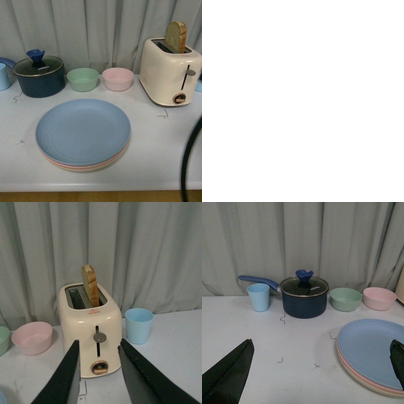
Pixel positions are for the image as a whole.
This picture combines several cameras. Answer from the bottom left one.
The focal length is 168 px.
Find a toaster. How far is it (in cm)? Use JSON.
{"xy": [91, 328], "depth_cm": 32.3}
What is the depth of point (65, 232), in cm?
43.8
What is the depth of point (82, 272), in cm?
44.7
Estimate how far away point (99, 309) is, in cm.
34.8
